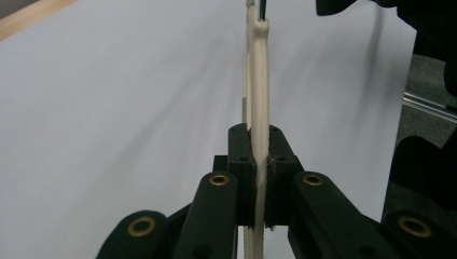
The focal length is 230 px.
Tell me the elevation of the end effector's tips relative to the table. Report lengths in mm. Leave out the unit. 106
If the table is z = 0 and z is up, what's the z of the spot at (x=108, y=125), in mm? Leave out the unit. 0
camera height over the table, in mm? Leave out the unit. 204
